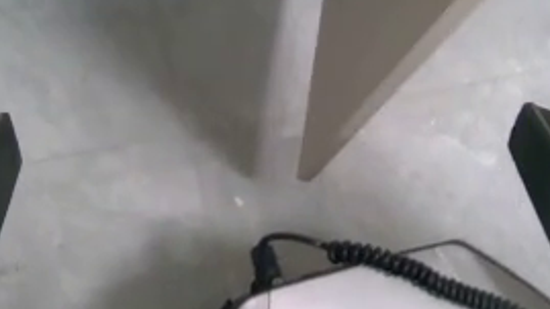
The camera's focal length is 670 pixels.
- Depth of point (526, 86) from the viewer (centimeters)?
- 106.5 cm
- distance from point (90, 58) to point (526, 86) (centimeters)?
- 66.0 cm
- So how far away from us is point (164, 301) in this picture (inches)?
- 31.6 in
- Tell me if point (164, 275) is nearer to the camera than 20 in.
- no
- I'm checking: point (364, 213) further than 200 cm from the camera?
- no
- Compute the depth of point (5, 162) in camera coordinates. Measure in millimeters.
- 165 mm
